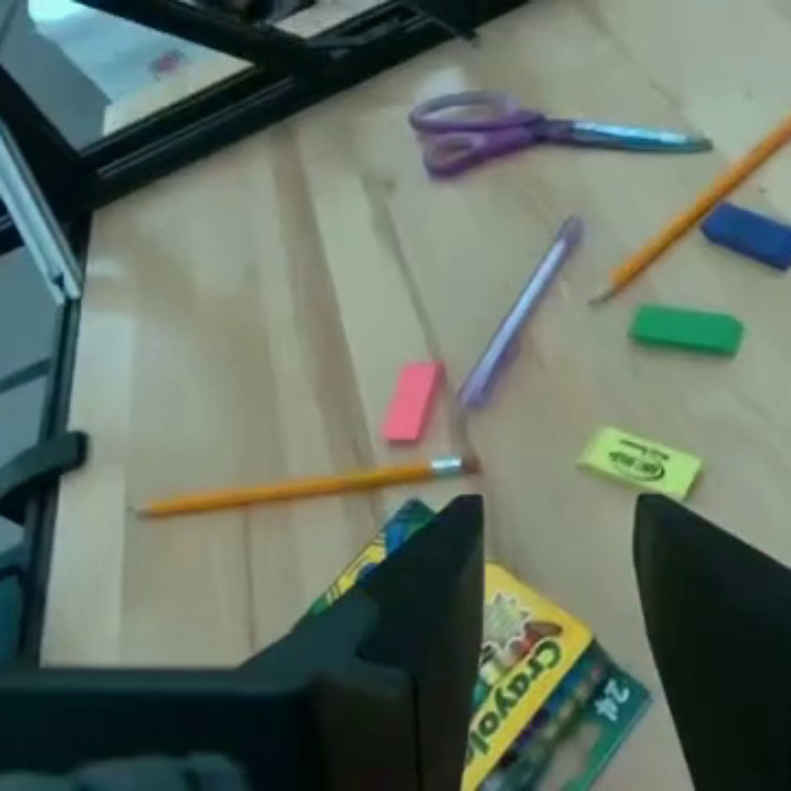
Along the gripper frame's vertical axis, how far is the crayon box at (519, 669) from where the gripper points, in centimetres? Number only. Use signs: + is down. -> 11.3
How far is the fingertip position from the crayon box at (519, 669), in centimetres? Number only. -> 14.8
